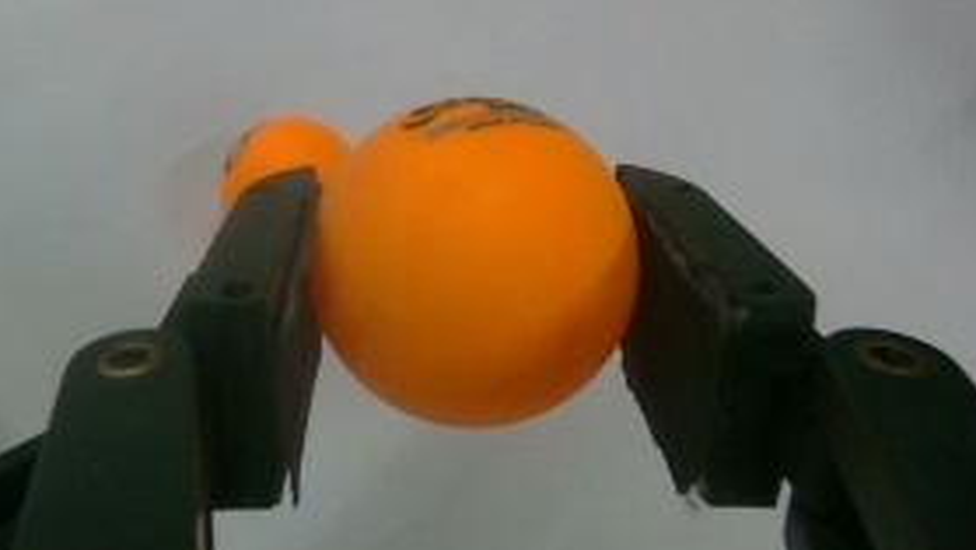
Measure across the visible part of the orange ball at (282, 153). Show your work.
Physical size: about 3.3 cm
Edge pixels: (224, 171), (341, 136)
Apparent size = sqrt((341 - 224)^2 + (171 - 136)^2) = 122 px
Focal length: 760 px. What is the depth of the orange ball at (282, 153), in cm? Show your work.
Depth = focal length * physical size / apparent size = 760 * 3.3 / 122 = 20.6 cm
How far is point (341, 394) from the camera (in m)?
0.21
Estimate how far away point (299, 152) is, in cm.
20.3
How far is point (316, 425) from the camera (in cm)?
20.7
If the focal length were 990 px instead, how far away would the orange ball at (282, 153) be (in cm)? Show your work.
Depth = focal length * physical size / apparent size = 990 * 3.3 / 122 = 26.8 cm
